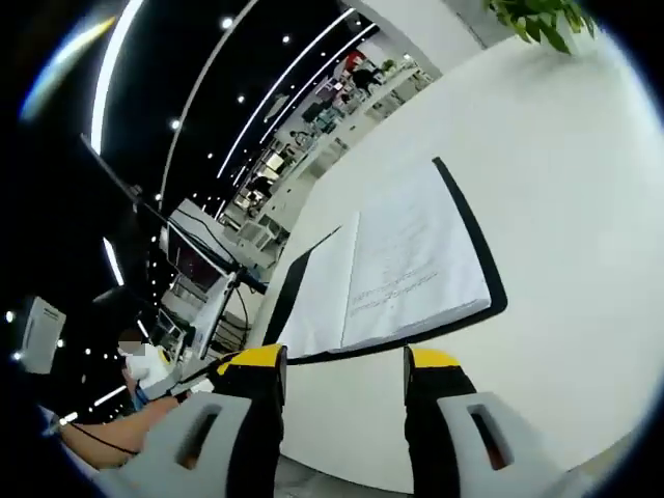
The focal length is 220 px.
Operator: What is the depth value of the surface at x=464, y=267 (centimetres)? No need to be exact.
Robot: approximately 19 cm
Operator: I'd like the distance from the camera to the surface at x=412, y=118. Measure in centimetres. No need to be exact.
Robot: approximately 61 cm
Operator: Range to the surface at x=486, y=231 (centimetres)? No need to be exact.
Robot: approximately 20 cm
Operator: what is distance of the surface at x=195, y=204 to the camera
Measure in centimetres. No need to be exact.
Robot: approximately 409 cm
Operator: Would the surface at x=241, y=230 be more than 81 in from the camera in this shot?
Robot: yes
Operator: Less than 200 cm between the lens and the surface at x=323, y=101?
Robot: no
